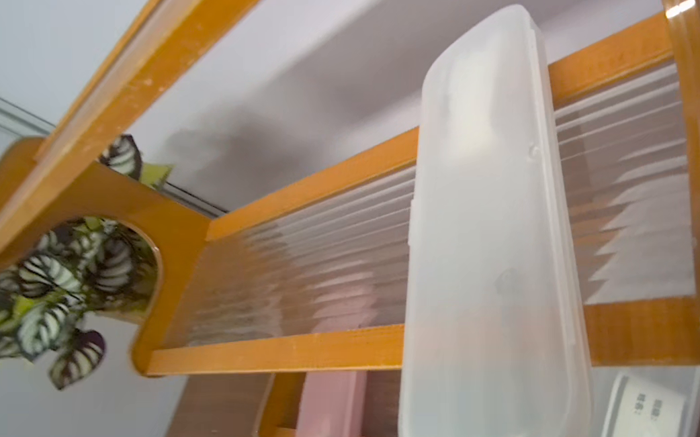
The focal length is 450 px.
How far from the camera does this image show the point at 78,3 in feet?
2.019

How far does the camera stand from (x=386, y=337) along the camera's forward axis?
0.724ft

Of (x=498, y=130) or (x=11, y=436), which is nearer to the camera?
(x=498, y=130)

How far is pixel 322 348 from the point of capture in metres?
0.262

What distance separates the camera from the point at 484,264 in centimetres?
16.2

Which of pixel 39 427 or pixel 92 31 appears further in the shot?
pixel 39 427

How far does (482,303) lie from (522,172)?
5.0 centimetres

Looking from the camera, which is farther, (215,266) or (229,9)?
(215,266)

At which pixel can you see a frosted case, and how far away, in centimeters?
(487,252), 16.2 centimeters

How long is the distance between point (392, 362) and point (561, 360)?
0.324 ft

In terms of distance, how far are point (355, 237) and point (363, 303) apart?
51 millimetres

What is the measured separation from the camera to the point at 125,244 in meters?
0.607

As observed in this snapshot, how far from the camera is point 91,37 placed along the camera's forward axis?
0.660 m

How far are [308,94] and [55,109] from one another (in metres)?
0.446

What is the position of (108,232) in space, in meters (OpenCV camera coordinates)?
(-0.247, 0.016, 0.577)

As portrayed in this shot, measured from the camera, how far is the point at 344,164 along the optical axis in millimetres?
346

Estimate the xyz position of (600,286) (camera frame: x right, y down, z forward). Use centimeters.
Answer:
(8.7, 2.2, 14.0)

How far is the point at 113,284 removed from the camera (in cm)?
61.0
